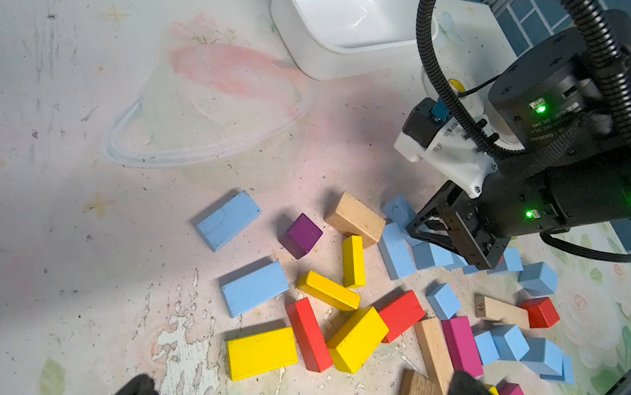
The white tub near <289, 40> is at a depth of 0.405m.
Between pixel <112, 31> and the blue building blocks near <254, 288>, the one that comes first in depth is the blue building blocks near <254, 288>.
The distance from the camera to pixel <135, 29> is 0.341m.
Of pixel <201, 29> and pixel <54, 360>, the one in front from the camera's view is pixel <54, 360>.
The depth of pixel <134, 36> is 0.337m.
